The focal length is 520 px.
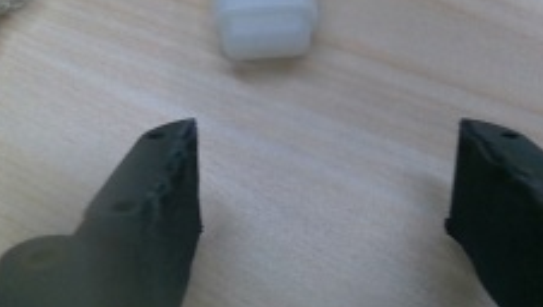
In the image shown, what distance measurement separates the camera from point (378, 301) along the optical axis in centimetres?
10.7

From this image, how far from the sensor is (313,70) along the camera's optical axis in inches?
5.10

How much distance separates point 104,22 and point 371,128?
76 mm

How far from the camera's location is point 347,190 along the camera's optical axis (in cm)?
11.6

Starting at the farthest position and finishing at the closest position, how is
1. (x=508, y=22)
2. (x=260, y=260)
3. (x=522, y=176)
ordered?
(x=508, y=22) > (x=260, y=260) > (x=522, y=176)

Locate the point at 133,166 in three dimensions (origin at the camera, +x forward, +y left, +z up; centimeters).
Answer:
(7.8, 2.0, -0.2)

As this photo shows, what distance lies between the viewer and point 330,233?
4.44 inches

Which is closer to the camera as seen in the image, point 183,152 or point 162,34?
point 183,152

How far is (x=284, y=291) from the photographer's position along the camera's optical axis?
0.355 feet

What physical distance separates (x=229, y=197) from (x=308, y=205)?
0.02m

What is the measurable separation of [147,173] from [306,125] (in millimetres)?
56

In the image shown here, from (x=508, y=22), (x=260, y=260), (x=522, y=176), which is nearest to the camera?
(x=522, y=176)

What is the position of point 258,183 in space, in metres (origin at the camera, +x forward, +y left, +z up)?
(0.118, 0.003, -0.007)

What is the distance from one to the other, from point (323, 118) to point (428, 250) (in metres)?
0.04

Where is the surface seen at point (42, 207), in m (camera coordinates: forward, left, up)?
(0.119, 0.051, -0.012)

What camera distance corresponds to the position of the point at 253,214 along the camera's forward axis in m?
0.12

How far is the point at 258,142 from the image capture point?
122 mm

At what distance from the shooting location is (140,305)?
0.229 feet

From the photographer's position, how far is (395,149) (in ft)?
0.39

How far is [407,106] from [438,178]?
0.02 m

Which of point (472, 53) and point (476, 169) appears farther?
point (472, 53)

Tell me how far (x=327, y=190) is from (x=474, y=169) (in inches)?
1.52

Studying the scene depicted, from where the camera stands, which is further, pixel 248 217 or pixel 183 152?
pixel 248 217
